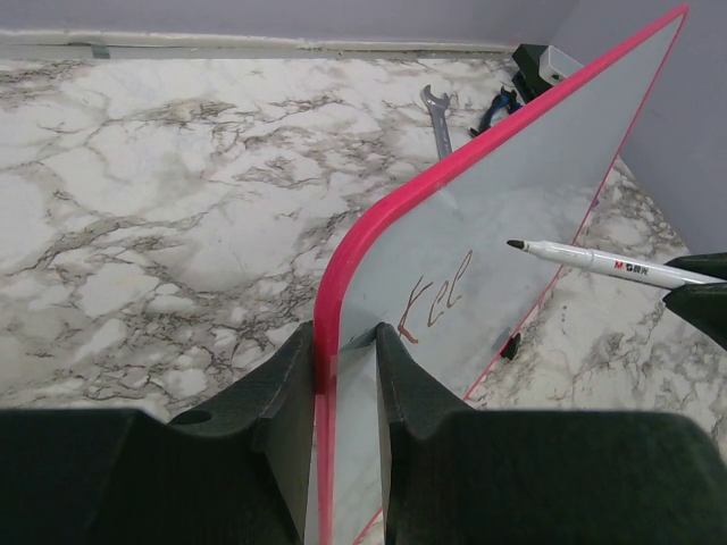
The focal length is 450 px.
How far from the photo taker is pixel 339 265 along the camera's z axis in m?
0.11

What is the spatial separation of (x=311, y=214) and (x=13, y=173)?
25.5 centimetres

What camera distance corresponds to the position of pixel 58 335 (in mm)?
322

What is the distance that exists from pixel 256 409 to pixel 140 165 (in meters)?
0.40

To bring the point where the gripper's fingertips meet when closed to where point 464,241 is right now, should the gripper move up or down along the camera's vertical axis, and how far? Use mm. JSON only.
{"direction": "up", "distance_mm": 33}

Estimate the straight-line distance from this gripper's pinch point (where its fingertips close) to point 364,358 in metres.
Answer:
0.01

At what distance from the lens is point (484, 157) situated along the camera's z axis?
0.486ft

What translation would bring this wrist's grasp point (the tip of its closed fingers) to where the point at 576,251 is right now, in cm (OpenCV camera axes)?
(9.6, -3.0, 4.0)

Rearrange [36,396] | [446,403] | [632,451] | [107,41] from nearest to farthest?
[632,451] → [446,403] → [36,396] → [107,41]

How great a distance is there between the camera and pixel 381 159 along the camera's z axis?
54.4cm

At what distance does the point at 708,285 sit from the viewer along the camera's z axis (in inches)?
7.33

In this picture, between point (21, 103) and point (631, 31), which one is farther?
point (631, 31)

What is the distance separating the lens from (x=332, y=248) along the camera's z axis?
455 mm

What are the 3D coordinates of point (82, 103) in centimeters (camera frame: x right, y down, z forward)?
(-26.9, -16.4, 41.5)

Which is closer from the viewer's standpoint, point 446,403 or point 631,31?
point 446,403

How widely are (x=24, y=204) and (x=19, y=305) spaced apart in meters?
0.09

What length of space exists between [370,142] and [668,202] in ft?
1.92

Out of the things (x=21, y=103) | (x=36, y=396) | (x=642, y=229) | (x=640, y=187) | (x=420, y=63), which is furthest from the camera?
(x=640, y=187)

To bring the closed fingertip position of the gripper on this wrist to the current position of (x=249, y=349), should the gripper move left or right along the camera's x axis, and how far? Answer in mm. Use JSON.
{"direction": "left", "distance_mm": 93}

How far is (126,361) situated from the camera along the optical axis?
0.33 meters

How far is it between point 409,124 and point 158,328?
16.29 inches

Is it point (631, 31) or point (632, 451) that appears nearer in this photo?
point (632, 451)

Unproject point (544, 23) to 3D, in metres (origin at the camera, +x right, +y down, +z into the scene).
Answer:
(0.336, -0.482, 0.834)

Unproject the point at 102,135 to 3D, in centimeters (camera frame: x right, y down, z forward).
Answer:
(-24.5, -13.2, 40.8)

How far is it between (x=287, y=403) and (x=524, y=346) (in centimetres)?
46.4

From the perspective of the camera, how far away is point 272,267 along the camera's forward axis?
1.367 ft

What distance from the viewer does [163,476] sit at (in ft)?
0.14
